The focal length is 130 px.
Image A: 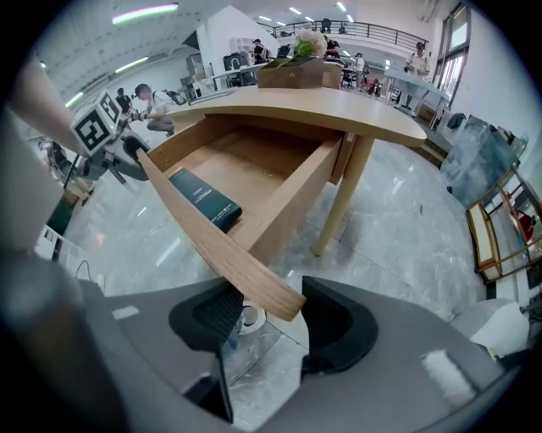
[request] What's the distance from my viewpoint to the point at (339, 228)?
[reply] roughly 515 mm
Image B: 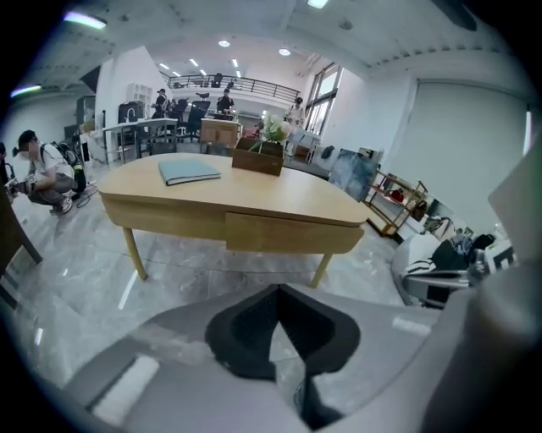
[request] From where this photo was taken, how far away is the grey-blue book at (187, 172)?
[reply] roughly 297 mm
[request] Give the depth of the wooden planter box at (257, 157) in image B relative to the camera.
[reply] roughly 439 mm
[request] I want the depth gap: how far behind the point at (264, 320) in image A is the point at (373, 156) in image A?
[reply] roughly 486 mm
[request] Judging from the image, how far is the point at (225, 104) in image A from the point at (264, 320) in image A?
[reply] roughly 561 mm
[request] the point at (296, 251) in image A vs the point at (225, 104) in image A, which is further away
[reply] the point at (296, 251) in image A
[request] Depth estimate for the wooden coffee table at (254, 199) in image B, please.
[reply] roughly 279 mm
